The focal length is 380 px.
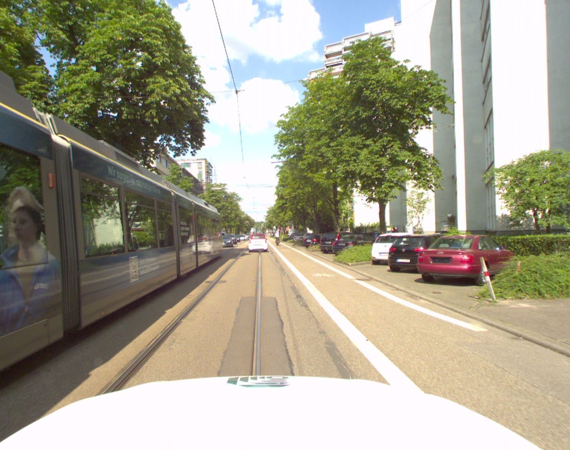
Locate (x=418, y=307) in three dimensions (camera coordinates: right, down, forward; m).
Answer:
(2.70, 1.70, 8.00)

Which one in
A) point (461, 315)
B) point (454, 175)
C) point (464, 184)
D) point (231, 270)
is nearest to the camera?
point (461, 315)

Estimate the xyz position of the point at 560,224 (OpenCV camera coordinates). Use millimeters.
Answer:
(11073, -10, 16438)

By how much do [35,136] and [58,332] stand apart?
2376 millimetres

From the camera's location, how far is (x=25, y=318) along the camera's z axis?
383 centimetres

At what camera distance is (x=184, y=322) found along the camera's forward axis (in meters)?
6.52

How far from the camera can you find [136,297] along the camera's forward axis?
24.1 feet

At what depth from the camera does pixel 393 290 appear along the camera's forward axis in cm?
1059

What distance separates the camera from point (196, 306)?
8147 millimetres

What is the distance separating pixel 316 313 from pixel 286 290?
9.18 feet

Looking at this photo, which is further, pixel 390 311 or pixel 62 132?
pixel 390 311

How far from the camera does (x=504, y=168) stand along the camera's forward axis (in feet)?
59.2

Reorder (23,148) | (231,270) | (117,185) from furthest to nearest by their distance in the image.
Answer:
(231,270) > (117,185) > (23,148)

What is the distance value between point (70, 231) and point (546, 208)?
18.6m

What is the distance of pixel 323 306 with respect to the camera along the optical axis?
8.07m

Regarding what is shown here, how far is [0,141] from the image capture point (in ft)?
11.6

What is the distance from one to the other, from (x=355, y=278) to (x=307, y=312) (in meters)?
6.45

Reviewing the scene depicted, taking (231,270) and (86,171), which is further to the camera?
(231,270)

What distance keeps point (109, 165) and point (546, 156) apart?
17430 mm

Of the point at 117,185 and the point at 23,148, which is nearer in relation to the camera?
the point at 23,148

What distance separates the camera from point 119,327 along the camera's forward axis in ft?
19.8

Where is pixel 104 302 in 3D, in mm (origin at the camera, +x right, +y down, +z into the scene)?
(-2900, 1229, 5724)

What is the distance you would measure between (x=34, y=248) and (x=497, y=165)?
2199 cm
